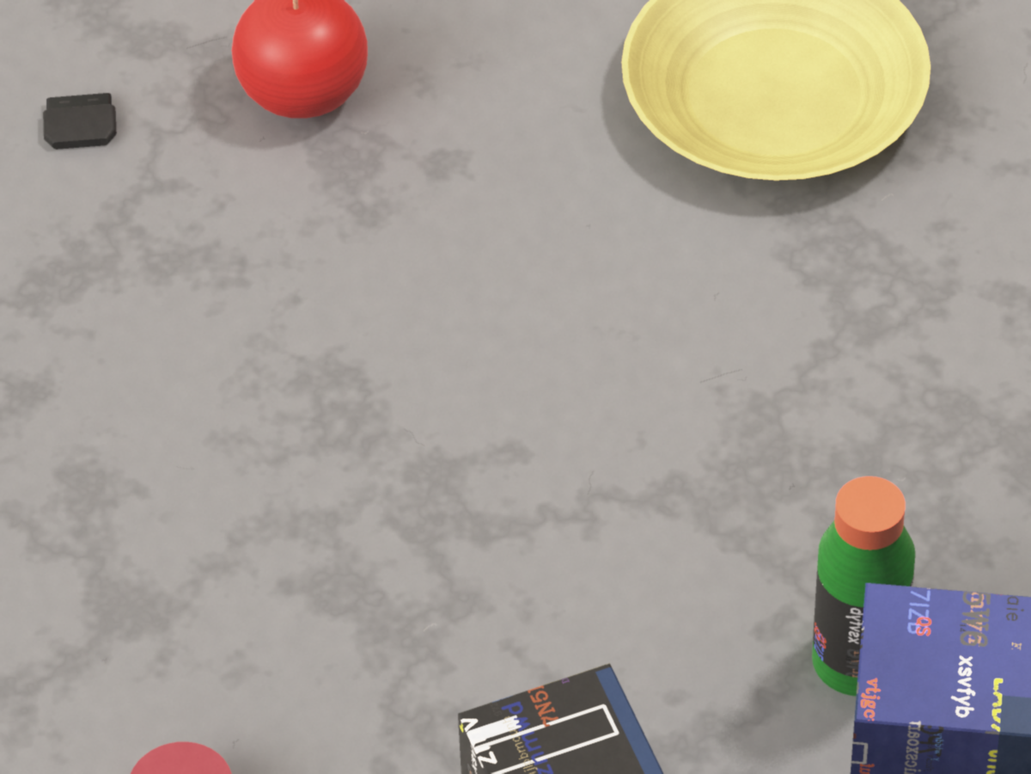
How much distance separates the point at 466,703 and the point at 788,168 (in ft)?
1.128

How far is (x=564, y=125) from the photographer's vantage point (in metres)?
2.109

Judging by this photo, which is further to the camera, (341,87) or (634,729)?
(341,87)

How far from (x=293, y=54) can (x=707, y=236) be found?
0.732ft

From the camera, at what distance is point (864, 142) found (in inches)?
81.76

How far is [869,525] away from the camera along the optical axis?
1805mm

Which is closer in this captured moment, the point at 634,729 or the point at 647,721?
the point at 634,729

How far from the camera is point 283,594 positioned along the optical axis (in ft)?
6.336

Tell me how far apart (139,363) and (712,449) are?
28.0cm

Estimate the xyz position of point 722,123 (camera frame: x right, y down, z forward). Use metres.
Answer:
(0.104, -0.132, 2.102)

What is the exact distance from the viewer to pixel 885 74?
83.13 inches

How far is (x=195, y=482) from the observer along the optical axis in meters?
1.973

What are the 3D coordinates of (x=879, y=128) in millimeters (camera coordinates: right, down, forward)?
(181, -128, 2083)

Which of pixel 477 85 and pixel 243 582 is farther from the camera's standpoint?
pixel 477 85

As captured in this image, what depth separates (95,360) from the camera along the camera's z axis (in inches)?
79.54

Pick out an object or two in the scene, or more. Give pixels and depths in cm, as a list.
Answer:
- plug (79, 120): 210.8 cm

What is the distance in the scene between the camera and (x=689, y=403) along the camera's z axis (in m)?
1.996

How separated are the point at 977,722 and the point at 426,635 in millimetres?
359
